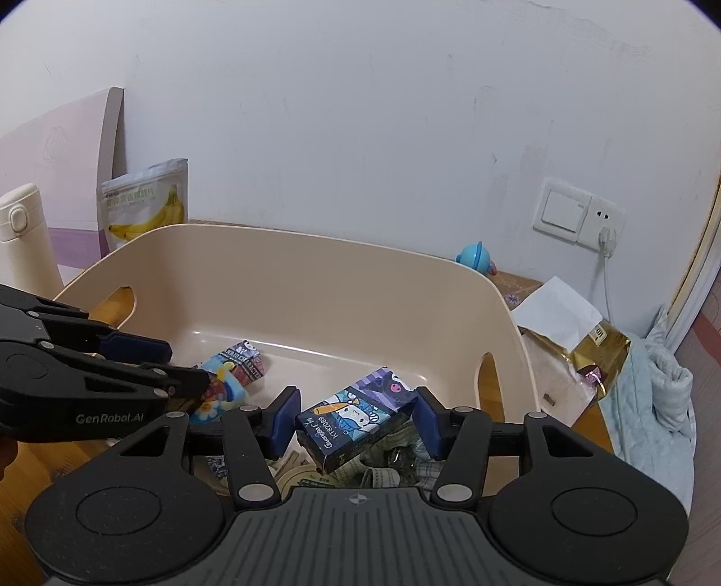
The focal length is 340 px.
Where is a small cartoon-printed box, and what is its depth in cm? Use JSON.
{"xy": [351, 420], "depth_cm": 12.3}
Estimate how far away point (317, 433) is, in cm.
11.8
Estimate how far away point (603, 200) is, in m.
0.419
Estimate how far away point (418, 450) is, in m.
0.196
